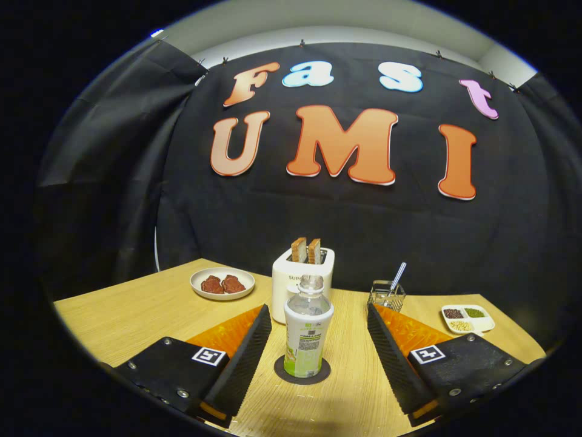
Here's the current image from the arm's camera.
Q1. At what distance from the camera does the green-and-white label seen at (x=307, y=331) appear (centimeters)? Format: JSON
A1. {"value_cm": 17.1}

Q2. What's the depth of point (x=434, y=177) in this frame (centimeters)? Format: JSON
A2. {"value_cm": 45.0}

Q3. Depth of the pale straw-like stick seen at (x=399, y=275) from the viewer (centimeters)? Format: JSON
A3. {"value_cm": 40.7}

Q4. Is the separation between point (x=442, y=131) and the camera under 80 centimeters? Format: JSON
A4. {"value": true}

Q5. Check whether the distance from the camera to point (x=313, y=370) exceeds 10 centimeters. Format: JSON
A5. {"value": true}

